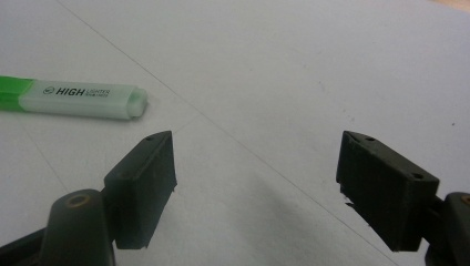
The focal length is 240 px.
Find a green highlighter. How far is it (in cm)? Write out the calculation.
Position in the image: (78, 100)
Opposite edges: (71, 115), (74, 83)
Span in pixels = sqrt((74 - 71)^2 + (115 - 83)^2) = 32 px
True span: about 2.3 cm
Distance = focal length * true span / span in pixels = 240 * 2.3 / 32 = 17.2 cm
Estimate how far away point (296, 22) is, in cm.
24.8
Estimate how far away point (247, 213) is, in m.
0.131
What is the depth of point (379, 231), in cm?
7.7
